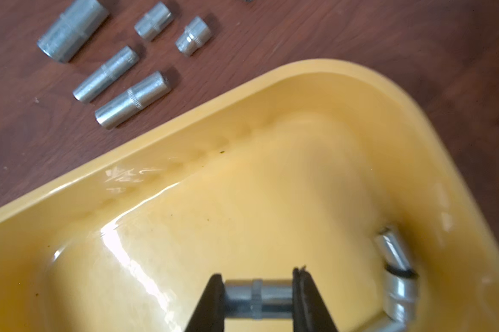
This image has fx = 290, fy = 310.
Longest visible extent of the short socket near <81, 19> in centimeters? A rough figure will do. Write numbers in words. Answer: Four centimetres.
